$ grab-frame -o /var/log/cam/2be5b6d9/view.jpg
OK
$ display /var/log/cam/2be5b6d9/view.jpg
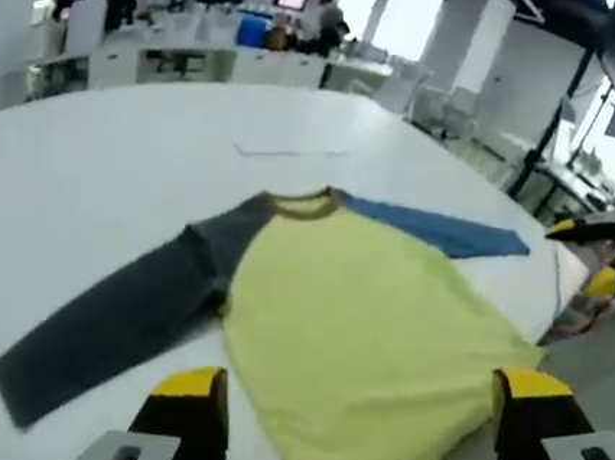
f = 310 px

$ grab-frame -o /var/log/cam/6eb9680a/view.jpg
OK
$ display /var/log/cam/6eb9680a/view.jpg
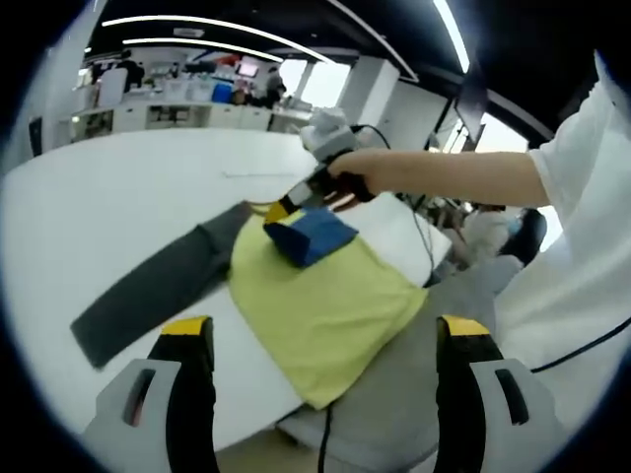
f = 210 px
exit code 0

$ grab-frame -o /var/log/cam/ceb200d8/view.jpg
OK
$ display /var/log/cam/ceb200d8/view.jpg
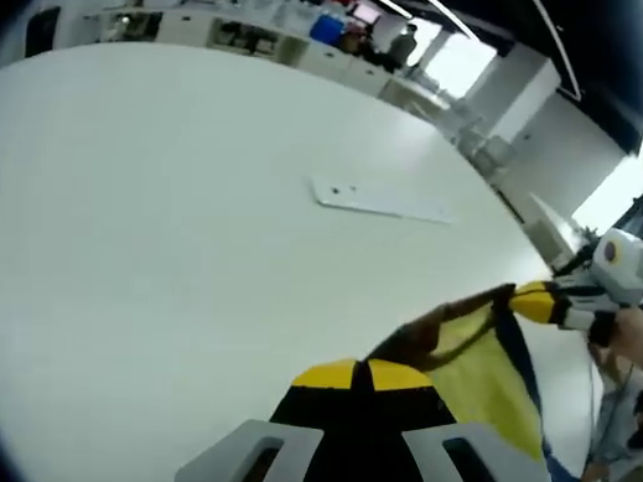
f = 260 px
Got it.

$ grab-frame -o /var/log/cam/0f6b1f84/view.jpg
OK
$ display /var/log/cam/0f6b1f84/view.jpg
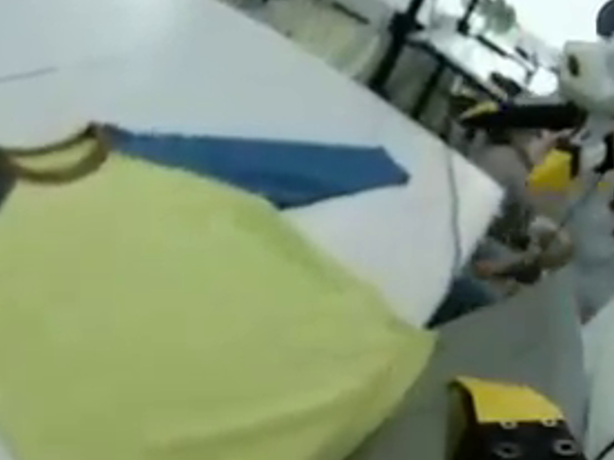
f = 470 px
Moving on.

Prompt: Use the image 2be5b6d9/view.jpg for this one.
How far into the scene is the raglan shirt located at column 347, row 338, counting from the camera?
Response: 0.310 metres

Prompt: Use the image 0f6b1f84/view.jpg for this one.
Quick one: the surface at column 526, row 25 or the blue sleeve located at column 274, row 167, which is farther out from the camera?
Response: the surface at column 526, row 25

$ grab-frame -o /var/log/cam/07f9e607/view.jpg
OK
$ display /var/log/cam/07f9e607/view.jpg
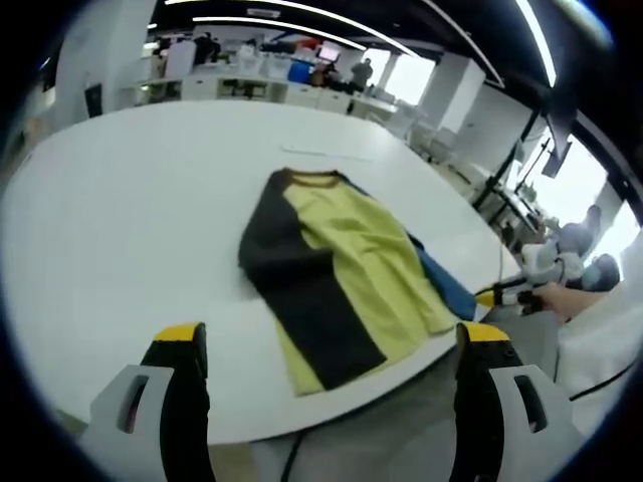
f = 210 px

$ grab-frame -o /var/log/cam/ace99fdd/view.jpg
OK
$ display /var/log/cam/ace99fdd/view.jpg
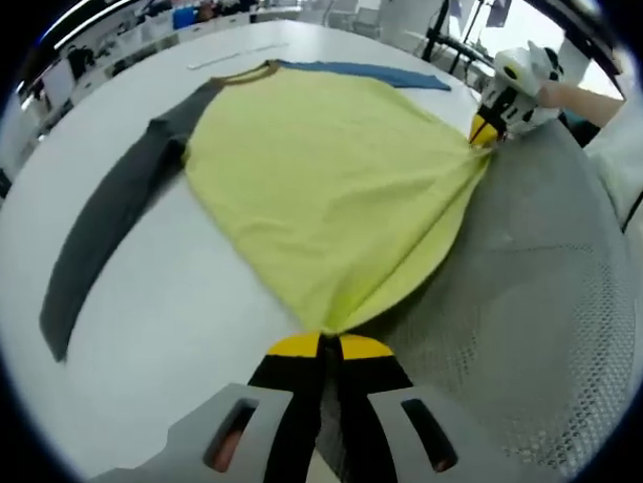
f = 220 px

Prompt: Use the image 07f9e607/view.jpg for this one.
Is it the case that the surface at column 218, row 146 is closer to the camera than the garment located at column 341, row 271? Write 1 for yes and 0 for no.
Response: 0

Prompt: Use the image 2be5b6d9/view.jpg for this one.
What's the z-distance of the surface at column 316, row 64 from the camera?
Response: 2.384 metres

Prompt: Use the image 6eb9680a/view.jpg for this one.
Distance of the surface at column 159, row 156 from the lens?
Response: 0.516 metres

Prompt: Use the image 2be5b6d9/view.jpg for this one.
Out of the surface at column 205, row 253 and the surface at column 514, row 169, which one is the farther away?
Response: the surface at column 514, row 169

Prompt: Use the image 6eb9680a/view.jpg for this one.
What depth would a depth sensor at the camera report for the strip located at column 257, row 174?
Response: 0.639 metres

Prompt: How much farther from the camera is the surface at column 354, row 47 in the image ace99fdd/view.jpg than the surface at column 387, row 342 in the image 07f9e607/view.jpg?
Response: 0.227 metres

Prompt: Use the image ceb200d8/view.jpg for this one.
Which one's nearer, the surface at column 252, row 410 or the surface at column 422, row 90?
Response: the surface at column 252, row 410

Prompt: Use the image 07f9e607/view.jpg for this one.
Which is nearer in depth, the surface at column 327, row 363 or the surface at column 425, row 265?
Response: the surface at column 327, row 363

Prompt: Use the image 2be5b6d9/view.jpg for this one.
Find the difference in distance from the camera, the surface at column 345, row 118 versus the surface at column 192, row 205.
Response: 0.512 metres

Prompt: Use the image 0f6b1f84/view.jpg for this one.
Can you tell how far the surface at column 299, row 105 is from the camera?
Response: 0.763 metres

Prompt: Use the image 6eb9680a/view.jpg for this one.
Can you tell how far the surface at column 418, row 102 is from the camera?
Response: 4.070 metres

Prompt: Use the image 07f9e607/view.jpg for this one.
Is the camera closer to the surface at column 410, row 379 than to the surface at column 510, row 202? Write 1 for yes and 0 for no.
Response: 1

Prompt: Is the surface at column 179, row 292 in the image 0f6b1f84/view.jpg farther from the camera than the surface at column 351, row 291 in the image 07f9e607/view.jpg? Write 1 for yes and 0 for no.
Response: 1

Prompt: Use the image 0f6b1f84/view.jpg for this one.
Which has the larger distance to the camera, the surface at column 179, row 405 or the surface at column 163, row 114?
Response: the surface at column 163, row 114

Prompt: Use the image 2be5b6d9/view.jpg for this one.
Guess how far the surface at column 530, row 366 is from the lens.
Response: 0.299 metres

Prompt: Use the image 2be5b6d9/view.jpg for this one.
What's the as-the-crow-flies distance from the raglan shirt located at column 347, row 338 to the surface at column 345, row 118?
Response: 0.801 metres

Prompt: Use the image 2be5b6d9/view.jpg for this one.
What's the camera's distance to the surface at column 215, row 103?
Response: 0.823 metres

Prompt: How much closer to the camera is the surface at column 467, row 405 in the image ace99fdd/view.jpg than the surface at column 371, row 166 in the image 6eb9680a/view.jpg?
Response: 0.149 metres

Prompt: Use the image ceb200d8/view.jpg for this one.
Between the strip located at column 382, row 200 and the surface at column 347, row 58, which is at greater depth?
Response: the surface at column 347, row 58

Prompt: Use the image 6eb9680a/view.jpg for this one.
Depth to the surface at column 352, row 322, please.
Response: 0.318 metres

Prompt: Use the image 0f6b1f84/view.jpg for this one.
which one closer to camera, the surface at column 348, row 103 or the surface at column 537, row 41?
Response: the surface at column 348, row 103

